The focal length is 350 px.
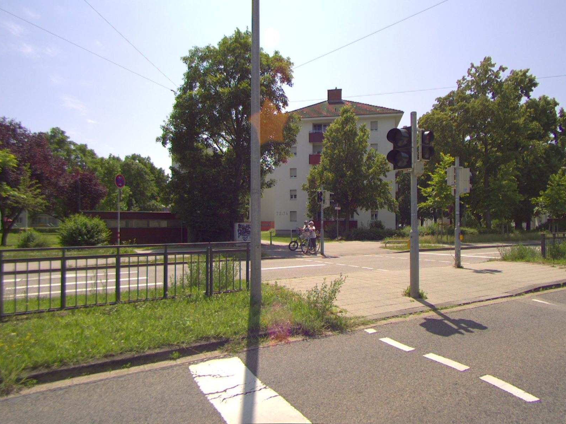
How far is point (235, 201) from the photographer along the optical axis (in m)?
22.7

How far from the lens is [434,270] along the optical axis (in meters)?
8.98

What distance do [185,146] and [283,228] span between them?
78.4ft

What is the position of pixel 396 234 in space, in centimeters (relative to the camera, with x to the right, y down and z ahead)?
(788, 153, 2410)

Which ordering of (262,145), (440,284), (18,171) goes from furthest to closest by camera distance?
(18,171)
(262,145)
(440,284)

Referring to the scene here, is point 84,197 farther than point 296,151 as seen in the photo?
No

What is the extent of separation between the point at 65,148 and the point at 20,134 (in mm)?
35371

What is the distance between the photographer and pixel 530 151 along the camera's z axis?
34.8 m

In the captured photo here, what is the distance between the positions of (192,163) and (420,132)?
644 inches

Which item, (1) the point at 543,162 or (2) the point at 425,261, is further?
(1) the point at 543,162

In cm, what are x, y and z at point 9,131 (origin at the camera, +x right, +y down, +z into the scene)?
(-2077, -589, 2673)

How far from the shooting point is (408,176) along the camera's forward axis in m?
6.49

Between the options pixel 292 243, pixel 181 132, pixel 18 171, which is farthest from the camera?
pixel 18 171

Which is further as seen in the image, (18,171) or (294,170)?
(294,170)

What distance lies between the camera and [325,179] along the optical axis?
30.5 meters

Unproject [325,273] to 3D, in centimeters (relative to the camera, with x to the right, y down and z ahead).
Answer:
(104, 145, 855)

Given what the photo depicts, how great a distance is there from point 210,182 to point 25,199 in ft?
38.5

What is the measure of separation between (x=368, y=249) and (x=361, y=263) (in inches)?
270

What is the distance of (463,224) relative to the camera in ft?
110

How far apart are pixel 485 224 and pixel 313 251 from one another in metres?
27.1

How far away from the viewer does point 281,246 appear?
60.8ft

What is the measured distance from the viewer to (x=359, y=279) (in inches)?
299

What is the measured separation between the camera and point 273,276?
8.20 m
